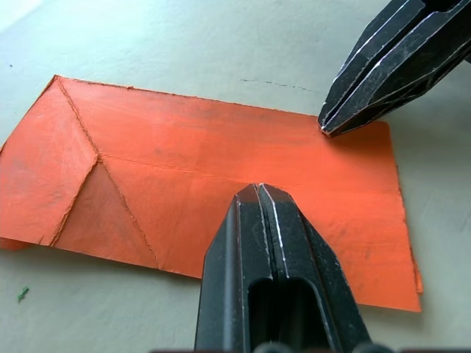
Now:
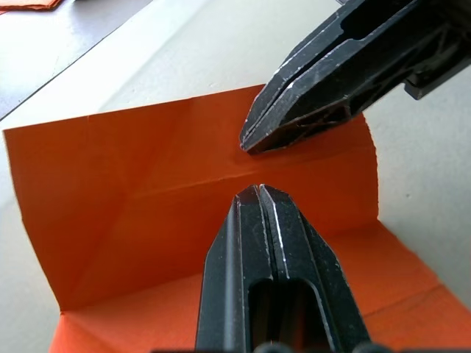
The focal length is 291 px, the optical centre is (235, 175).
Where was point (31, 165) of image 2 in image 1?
out of view
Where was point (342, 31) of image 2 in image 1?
on the gripper
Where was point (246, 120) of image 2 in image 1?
moved
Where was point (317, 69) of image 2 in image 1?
moved
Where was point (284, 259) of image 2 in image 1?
on the gripper
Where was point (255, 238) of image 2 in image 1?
on the gripper
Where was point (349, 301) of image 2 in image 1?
on the gripper
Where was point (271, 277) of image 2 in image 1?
on the gripper
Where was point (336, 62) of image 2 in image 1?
moved
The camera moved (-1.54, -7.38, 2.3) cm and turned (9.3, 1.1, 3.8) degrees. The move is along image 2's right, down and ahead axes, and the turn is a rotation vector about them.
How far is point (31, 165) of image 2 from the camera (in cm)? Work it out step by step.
In image 1: out of view, so can't triangulate
Estimated depth ≈ 9.7 cm
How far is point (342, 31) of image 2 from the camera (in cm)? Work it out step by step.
In image 1: it moves with the camera, so can't triangulate
Estimated depth ≈ 9.8 cm
